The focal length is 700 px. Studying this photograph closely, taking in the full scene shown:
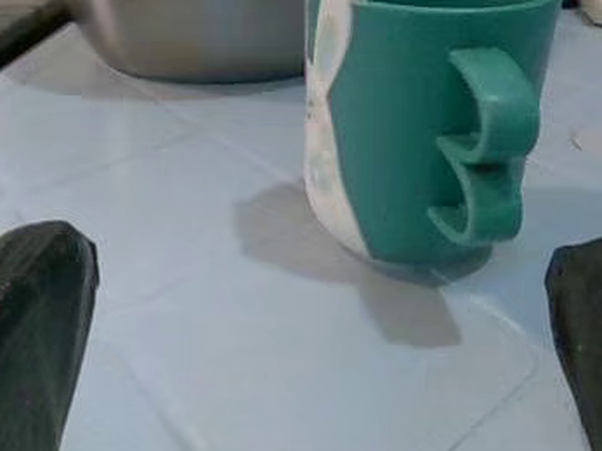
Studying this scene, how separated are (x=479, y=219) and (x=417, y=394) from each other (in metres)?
0.052

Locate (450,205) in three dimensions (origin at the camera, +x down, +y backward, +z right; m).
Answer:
(-0.006, -0.220, 0.045)

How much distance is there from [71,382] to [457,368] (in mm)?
140

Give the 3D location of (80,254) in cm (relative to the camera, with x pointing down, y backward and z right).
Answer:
(0.4, -9.3, -3.0)

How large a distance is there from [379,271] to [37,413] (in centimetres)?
18.2

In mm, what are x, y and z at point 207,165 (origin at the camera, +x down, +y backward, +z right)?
(-28, -325, -44)

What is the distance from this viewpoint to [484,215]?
0.197 metres

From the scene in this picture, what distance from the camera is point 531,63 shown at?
20.7cm

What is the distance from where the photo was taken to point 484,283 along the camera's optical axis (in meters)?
0.244

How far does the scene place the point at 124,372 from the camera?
0.203 m

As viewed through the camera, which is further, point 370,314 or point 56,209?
point 56,209

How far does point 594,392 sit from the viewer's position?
92 millimetres

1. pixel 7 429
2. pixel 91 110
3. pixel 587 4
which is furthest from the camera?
pixel 587 4

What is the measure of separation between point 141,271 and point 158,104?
174mm

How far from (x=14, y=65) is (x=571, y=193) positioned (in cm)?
36.6

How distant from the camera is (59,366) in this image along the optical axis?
8.4 cm

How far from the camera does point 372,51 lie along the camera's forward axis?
0.205 m

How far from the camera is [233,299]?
0.770 feet

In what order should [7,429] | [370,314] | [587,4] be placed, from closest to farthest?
[7,429], [370,314], [587,4]

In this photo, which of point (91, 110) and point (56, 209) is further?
point (91, 110)

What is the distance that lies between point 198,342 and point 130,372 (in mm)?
23

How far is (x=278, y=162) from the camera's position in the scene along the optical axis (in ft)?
1.077

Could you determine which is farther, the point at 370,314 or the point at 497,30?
the point at 370,314
